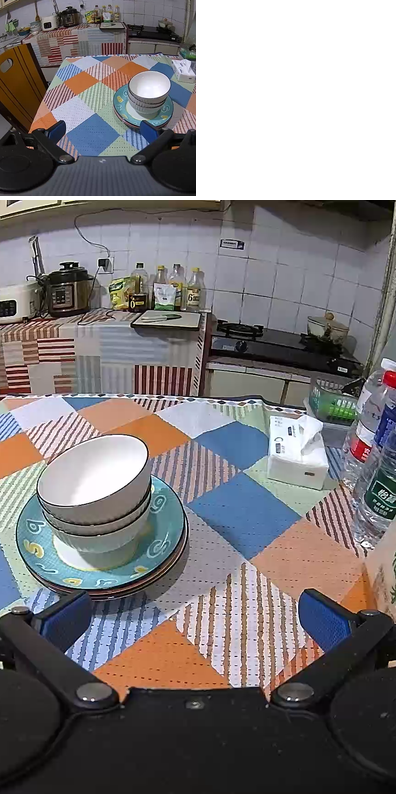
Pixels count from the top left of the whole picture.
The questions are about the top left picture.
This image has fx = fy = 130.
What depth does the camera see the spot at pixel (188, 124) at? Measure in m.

0.36

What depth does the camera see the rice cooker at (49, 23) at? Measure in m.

1.34

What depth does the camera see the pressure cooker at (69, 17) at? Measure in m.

1.34

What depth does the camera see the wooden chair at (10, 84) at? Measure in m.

0.53

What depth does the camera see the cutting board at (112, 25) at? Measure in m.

1.29

